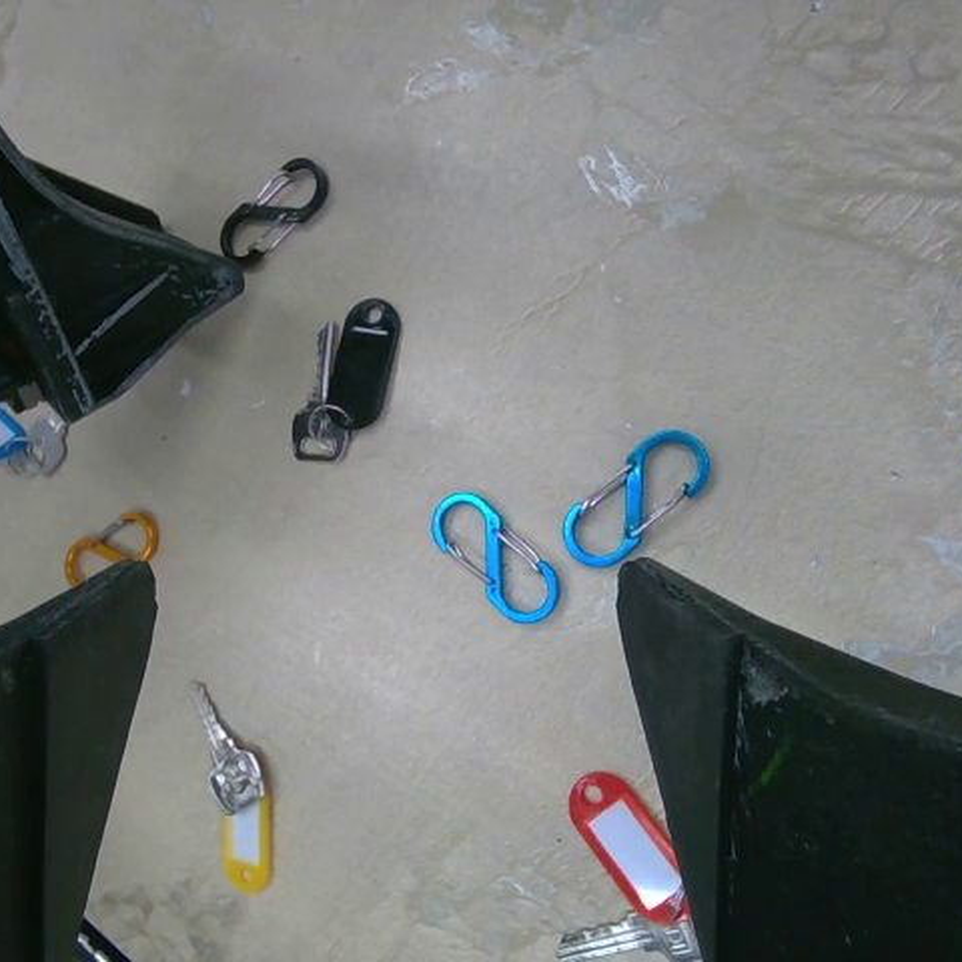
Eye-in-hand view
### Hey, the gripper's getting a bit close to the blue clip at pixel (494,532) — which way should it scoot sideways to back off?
Left

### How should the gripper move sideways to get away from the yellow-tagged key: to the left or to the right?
Right

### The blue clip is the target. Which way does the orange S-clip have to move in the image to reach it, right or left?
Right

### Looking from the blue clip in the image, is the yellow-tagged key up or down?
Down

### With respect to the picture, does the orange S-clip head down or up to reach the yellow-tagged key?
Down

